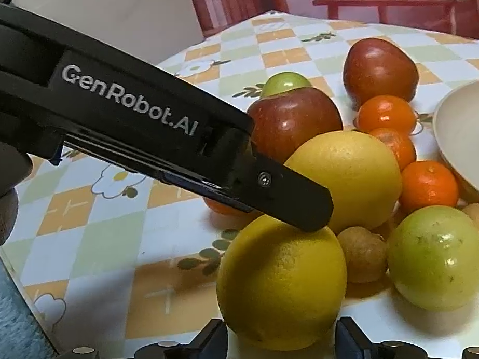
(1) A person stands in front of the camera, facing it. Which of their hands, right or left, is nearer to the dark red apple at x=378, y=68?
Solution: left
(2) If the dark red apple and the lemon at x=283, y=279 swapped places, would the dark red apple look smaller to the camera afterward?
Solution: no
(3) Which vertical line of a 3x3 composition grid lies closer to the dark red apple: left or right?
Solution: right
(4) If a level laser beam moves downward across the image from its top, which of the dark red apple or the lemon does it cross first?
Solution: the dark red apple
